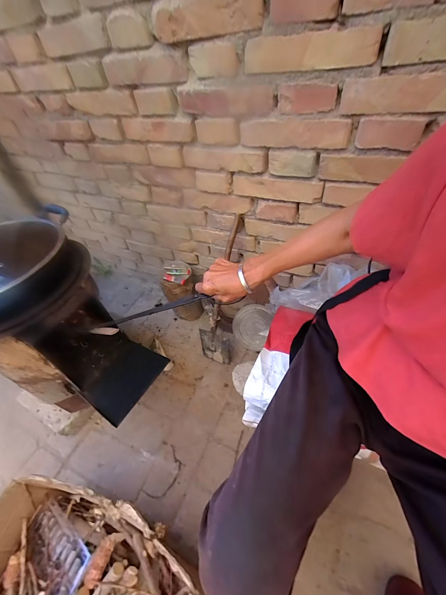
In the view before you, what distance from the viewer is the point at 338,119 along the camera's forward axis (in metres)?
0.488

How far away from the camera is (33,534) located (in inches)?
22.58

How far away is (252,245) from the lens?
808 millimetres

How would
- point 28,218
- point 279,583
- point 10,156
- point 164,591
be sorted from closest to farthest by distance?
point 279,583 → point 164,591 → point 10,156 → point 28,218

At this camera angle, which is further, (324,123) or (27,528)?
(27,528)

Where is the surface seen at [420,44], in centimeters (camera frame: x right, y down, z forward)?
(29.3, -37.6, 37.8)

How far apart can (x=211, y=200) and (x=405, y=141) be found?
470mm

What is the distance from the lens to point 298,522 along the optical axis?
0.927 feet

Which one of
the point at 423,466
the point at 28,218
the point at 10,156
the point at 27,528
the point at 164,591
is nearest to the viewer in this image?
the point at 423,466

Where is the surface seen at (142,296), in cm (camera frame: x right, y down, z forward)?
(-38.0, -0.7, 119.6)

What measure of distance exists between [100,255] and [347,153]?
3.709 ft

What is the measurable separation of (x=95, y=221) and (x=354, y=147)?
98.4 cm

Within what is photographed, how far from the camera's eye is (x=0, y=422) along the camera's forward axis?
0.864 metres

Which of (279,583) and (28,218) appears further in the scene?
(28,218)

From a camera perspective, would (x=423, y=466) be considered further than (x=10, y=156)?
No

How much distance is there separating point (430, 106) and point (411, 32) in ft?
0.365

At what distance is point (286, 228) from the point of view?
705 millimetres

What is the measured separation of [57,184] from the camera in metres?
0.995

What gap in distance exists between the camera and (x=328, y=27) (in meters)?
0.407

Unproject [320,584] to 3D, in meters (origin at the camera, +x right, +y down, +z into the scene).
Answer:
(0.208, 0.609, 0.542)

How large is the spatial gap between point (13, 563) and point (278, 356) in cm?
70.0

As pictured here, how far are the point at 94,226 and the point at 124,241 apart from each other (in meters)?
0.150

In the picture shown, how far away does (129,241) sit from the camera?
1.074m
